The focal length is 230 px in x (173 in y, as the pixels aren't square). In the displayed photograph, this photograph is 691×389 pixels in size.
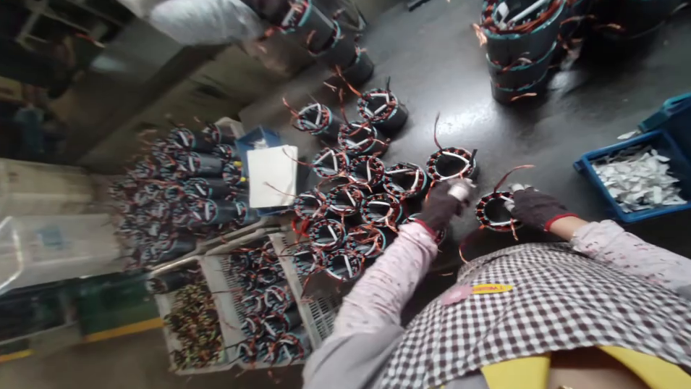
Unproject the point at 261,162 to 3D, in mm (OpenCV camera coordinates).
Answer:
(-246, -132, 869)

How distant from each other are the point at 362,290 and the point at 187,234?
1053 millimetres

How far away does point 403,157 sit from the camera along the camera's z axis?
2.122ft

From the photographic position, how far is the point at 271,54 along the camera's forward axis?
868 millimetres

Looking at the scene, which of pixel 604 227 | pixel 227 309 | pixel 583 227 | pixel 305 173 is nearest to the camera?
pixel 604 227

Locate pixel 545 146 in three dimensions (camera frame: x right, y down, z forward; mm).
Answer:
(448, -152, 414)

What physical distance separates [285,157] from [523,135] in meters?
0.69

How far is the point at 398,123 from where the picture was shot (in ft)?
2.08

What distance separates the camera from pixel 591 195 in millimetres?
349

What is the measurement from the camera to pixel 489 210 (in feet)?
1.56

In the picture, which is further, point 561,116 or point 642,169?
point 561,116

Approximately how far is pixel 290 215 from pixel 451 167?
0.60 metres

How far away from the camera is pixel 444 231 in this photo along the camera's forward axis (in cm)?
47.4

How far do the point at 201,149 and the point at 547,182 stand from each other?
3.926 feet

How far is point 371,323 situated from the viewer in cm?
28.3

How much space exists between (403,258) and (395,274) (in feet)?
0.12

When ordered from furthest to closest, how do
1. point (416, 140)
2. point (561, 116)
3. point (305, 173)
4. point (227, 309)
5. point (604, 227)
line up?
1. point (227, 309)
2. point (305, 173)
3. point (416, 140)
4. point (561, 116)
5. point (604, 227)

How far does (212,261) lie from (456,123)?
121.6 centimetres

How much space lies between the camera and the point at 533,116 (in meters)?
0.43

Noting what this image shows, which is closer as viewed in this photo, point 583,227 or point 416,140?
point 583,227

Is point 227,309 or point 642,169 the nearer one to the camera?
point 642,169

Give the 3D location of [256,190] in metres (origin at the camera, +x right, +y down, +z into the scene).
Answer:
(-0.265, -0.014, 0.869)

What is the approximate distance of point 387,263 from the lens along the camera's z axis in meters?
0.36
